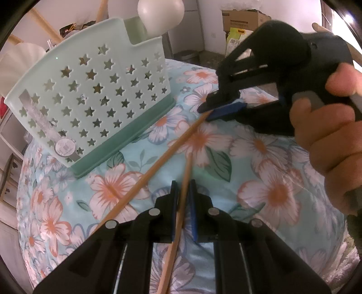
If you measured straight from the spot at (x=88, y=133) to the cloth near (x=260, y=145) with a ruler, what would you get?
about 181 mm
From the viewpoint of this shot, is the cloth near (x=260, y=145) under 200 mm away?
yes
Please tell me the depth of the spot at (x=222, y=194) as seen from the camera.
about 107 mm
The spot at (x=171, y=120) or the spot at (x=121, y=201), farther from camera?
the spot at (x=171, y=120)
